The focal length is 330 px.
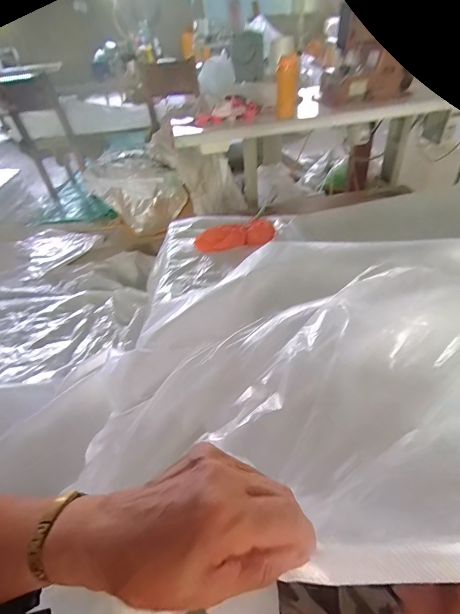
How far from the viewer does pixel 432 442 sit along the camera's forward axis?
0.832ft

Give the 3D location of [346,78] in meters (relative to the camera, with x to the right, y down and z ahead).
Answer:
(0.420, -0.821, 1.173)

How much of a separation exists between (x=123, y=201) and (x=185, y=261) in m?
0.975

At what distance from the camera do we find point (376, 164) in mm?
1919

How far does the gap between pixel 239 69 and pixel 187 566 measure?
2.027 meters

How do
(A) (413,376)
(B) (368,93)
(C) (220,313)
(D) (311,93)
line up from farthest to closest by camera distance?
(D) (311,93) > (B) (368,93) > (C) (220,313) > (A) (413,376)

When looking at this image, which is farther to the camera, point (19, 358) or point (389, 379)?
point (19, 358)

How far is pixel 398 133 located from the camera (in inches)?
56.69

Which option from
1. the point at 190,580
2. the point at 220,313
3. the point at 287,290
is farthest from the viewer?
the point at 220,313

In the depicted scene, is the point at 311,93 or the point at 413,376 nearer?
the point at 413,376

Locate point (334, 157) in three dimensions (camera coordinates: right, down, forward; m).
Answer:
(0.733, -1.043, 2.284)

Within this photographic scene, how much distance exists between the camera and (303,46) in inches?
59.99

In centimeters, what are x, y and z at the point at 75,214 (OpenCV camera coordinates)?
(-116.7, -70.0, 246.6)

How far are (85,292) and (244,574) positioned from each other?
1.657m

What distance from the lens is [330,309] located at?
333 millimetres

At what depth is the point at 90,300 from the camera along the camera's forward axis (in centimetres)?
158.8

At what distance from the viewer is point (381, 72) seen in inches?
45.77

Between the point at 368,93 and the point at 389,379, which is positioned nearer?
the point at 389,379

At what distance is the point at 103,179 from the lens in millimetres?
1700

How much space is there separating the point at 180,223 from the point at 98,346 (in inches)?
24.64

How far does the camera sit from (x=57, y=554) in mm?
190

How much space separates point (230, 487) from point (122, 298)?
1451mm

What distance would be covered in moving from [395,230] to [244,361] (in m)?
0.450
